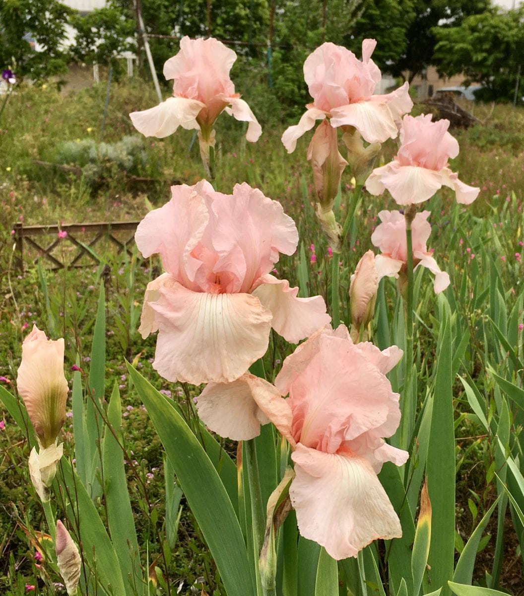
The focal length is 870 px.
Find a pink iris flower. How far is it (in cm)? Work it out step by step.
Location: (325, 434)
Endpoints: (292, 354), (370, 540)
Span in the image = √((370 - 292)² + (540 - 354)²) = 202 px
Actual span ≈ 13.8 cm
Depth = focal length · actual span / span in the image = 870 · 13.8 / 202 = 59.4 cm
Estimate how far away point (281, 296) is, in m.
0.651
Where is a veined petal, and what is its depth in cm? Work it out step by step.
Location: (208, 335)
Endpoints: (158, 337), (269, 330)
Span in the image = √((269 - 158)² + (337 - 330)²) = 111 px
Actual span ≈ 7.6 cm
Depth = focal length · actual span / span in the image = 870 · 7.6 / 111 = 59.6 cm
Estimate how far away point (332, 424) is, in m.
0.594
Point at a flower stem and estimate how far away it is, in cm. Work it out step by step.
Location: (409, 344)
Endpoints: (405, 448), (411, 215)
Span in the image = √((411 - 405)² + (448 - 215)²) = 233 px
Actual span ≈ 25.3 cm
Depth = focal length · actual span / span in the image = 870 · 25.3 / 233 = 94.5 cm
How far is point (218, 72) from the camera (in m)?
0.943
